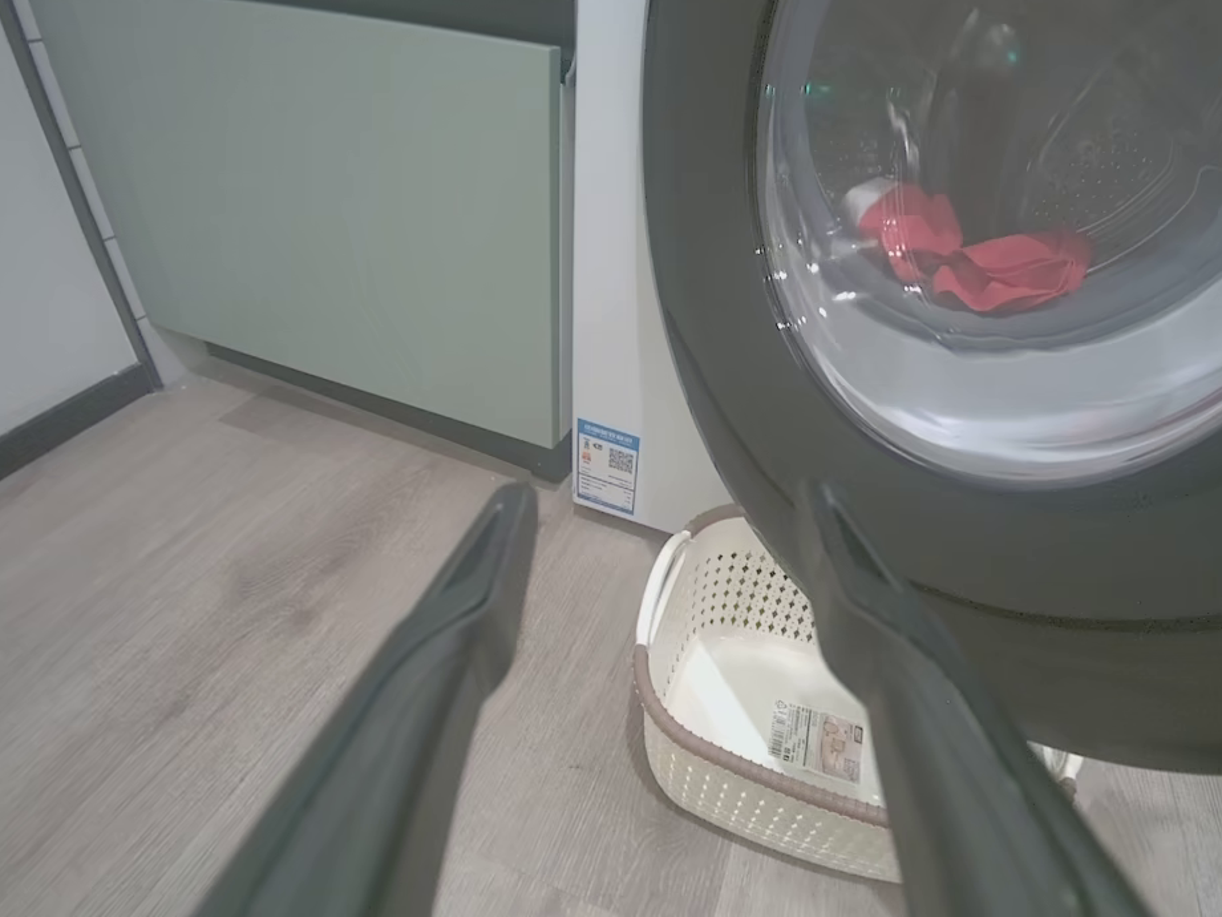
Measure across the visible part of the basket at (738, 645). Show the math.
Actual size ≈ 26.7 cm
Opposite edges: (711, 512), (780, 851)
Apparent size = √((780 − 711)² + (851 − 512)²) = 346 px
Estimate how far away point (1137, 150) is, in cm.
42.9
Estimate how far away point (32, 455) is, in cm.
75.7
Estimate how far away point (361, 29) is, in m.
0.52
